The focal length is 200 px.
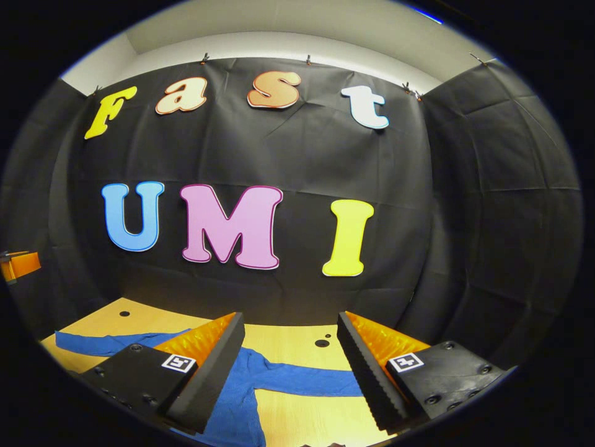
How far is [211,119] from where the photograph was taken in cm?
56.6

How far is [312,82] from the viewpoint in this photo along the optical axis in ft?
1.959

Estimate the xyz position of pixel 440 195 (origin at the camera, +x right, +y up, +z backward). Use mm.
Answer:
(599, 134, -660)

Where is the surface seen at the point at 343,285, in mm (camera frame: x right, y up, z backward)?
(172, -259, -692)

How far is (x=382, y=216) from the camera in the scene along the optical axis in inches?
26.57

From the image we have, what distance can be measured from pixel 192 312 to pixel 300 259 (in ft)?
1.732

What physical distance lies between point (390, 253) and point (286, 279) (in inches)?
15.93

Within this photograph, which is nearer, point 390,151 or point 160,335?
point 160,335

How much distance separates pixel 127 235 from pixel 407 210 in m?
1.087

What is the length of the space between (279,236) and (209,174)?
0.337m

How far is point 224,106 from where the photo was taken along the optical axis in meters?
0.564

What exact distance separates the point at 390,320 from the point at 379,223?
510mm

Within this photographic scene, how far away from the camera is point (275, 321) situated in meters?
0.701

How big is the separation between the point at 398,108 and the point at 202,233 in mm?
983

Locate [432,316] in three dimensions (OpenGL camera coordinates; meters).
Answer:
(0.576, -0.431, -0.599)

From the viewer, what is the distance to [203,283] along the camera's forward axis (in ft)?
2.112

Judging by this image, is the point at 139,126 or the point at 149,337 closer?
the point at 149,337

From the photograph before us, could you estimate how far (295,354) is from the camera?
0.511 metres

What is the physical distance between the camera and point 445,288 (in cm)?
59.5

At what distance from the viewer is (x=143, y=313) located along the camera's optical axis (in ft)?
1.927
